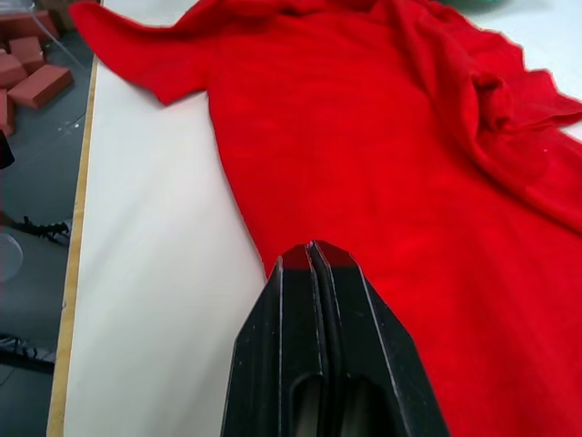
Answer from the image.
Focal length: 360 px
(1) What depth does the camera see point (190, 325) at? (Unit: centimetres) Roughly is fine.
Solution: 14 centimetres.
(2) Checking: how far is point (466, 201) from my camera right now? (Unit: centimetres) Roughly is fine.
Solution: 19 centimetres.
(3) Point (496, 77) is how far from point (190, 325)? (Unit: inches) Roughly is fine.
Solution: 9 inches.
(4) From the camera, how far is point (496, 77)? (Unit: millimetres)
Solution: 228 millimetres.
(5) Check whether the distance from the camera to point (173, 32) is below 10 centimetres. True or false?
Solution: False.
